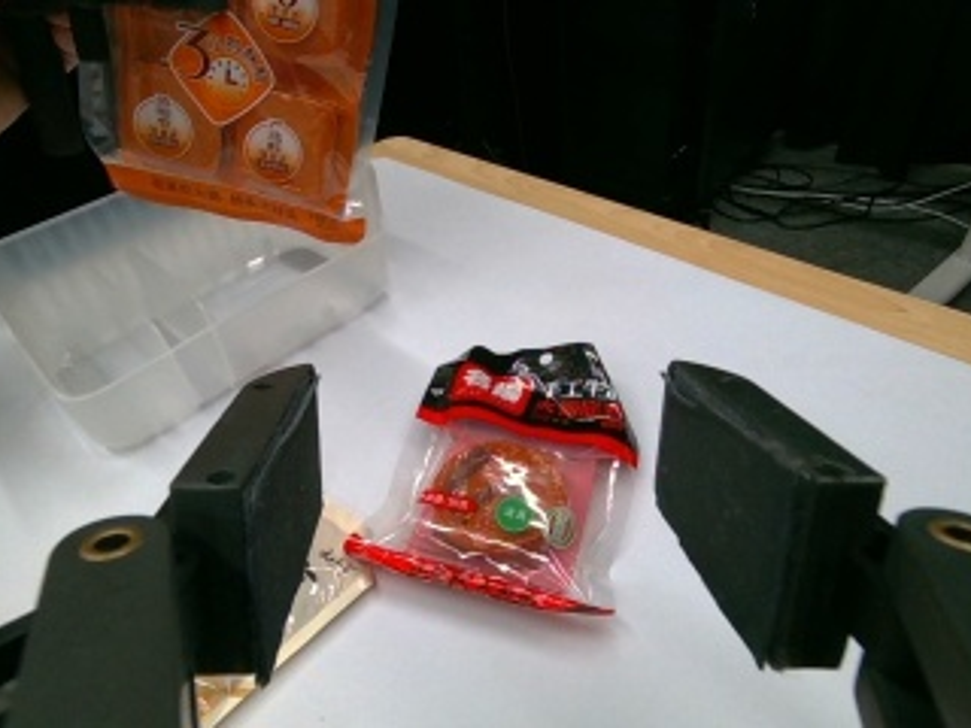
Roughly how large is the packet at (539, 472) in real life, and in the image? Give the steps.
Actual size ≈ 11.0 cm
Edges: (405, 450), (618, 486)
Size in pixels = √((618 − 405)² + (486 − 450)²) = 216 px
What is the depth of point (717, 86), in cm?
150.6
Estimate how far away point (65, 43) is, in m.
0.37
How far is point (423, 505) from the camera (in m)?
0.30
